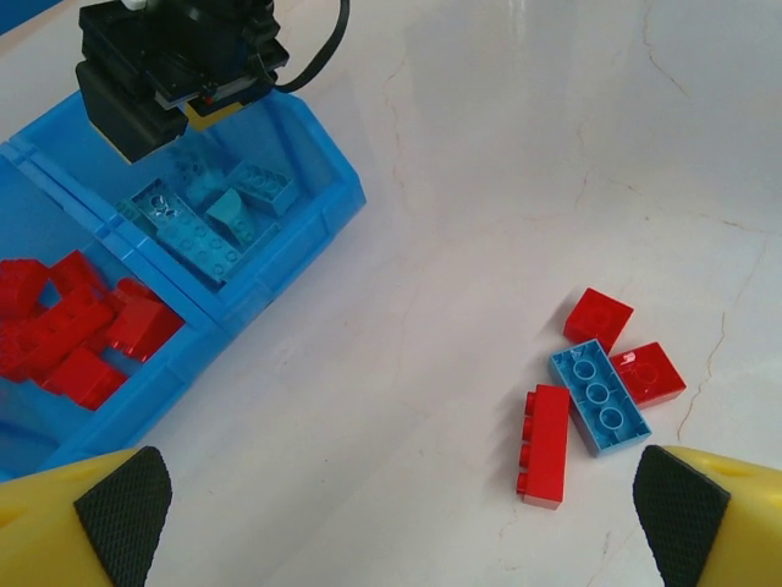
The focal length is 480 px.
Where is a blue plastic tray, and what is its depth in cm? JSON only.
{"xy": [275, 135], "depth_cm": 38.5}
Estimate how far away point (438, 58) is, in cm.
51.4
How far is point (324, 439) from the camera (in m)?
0.322
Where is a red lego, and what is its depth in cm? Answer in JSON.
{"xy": [544, 449], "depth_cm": 26.5}
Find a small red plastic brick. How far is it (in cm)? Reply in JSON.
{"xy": [648, 372], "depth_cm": 28.4}
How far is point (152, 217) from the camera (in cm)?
40.9
